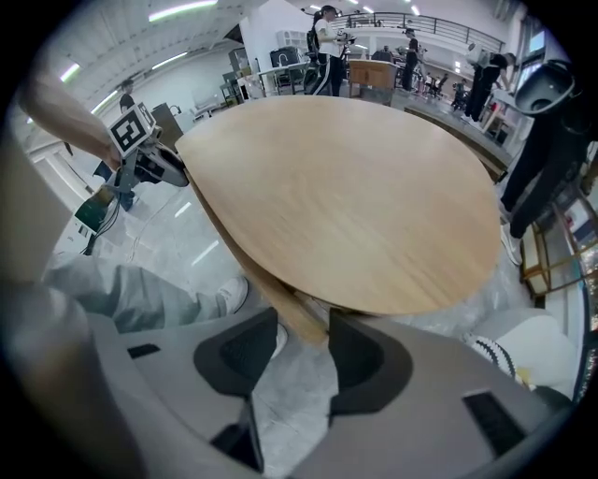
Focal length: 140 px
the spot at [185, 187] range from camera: 40.0 in
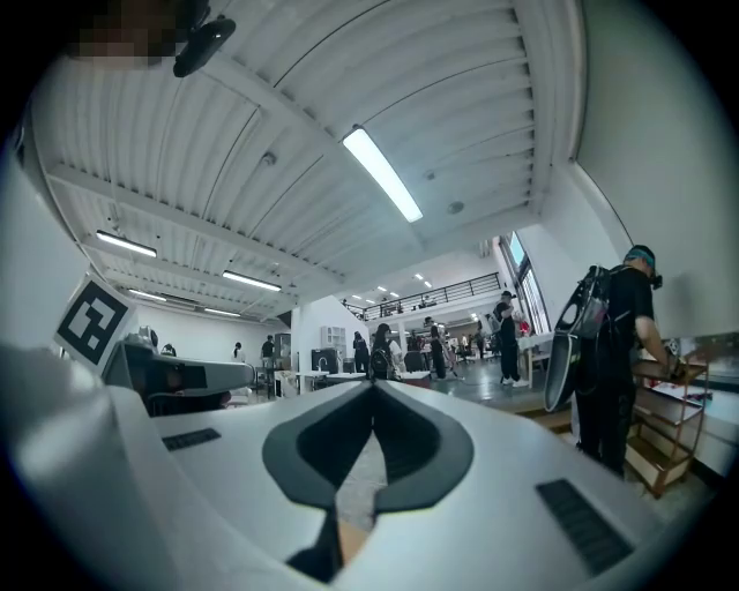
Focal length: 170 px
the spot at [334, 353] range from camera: 165.4 in
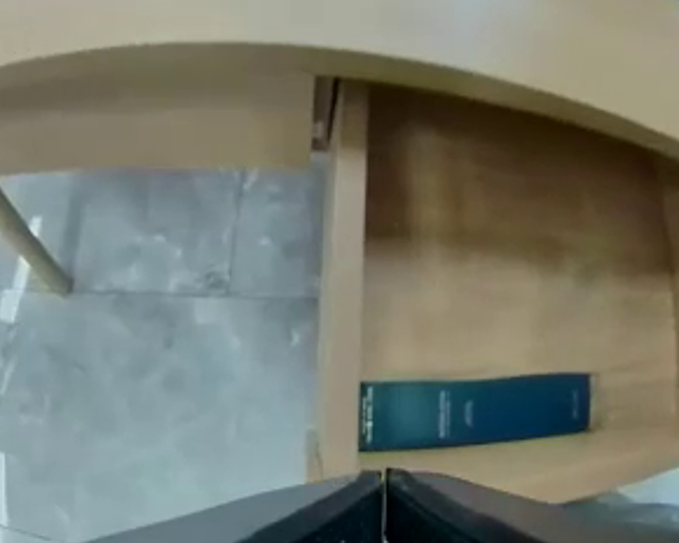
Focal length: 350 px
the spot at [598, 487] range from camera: 5.8 in
